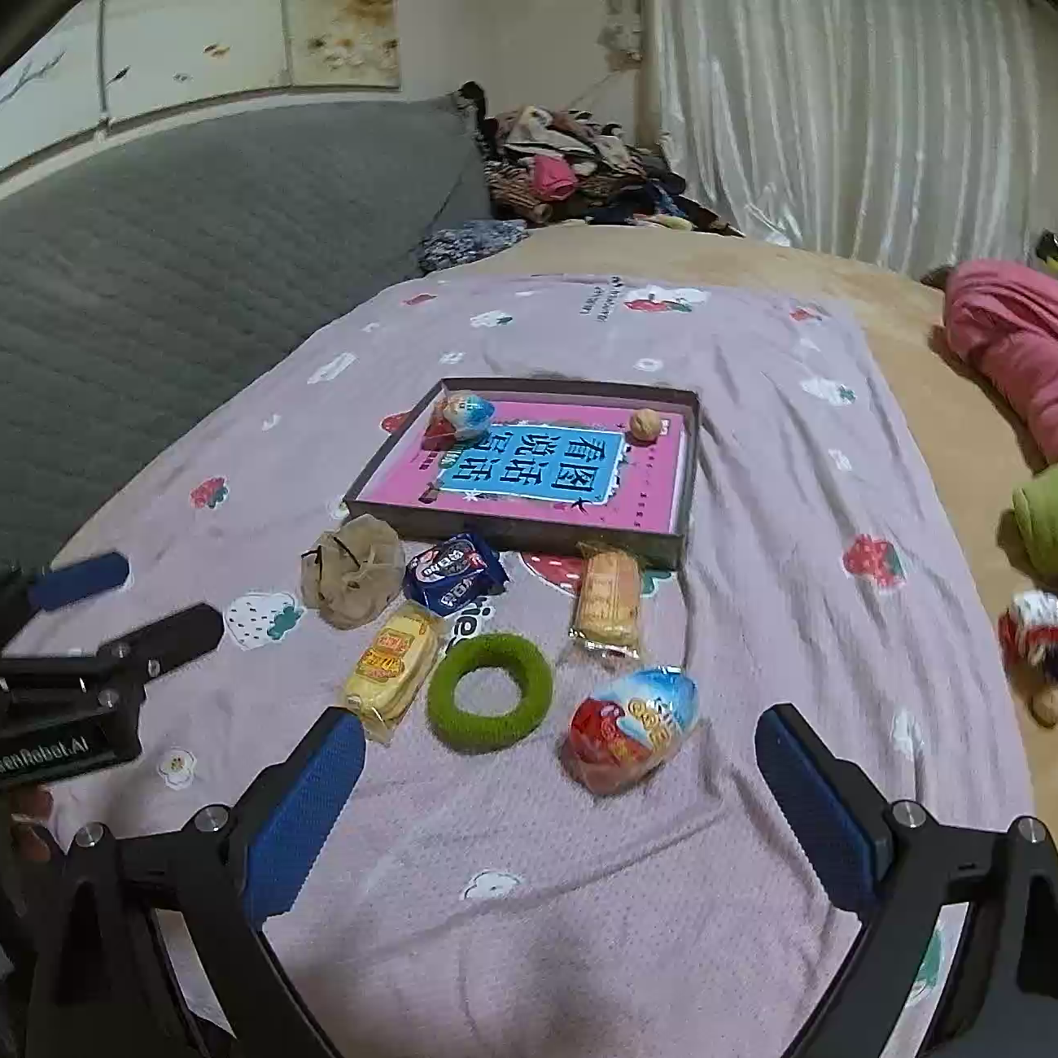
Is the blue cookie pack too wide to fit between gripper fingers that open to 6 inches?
No.
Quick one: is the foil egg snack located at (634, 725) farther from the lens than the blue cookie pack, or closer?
Closer.
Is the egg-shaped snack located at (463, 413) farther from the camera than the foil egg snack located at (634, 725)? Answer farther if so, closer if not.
Farther.
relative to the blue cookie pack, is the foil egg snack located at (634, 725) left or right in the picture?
Right.
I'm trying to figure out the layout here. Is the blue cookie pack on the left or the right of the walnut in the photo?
Left.
